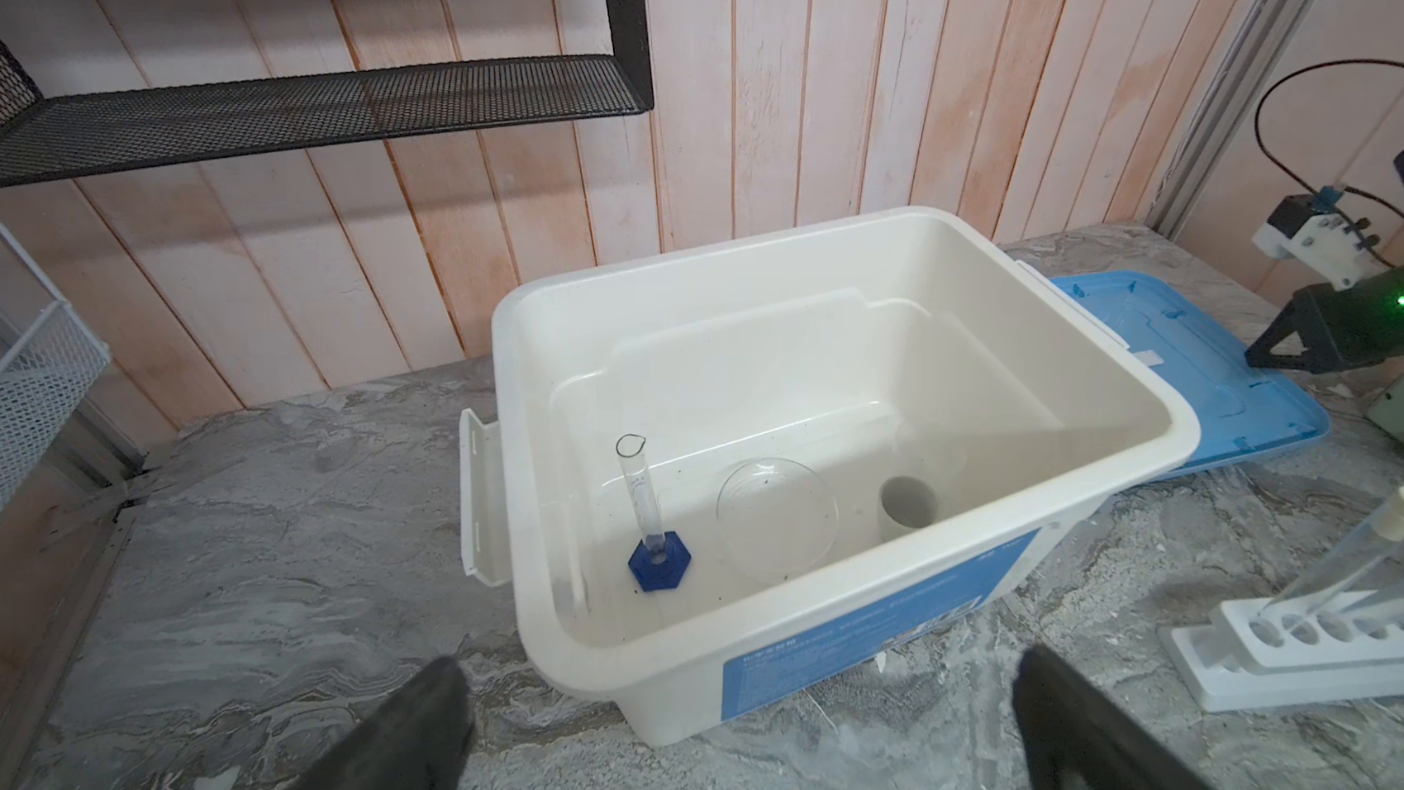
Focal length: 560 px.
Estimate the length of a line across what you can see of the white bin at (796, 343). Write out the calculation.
Actual size ~ 35.0 cm
Edges: (468, 572), (1075, 305)
Size in the image = sqrt((1075 - 468)**2 + (572 - 305)**2) = 663 px
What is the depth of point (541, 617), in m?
0.203
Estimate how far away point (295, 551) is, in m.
0.404
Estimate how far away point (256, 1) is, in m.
0.352
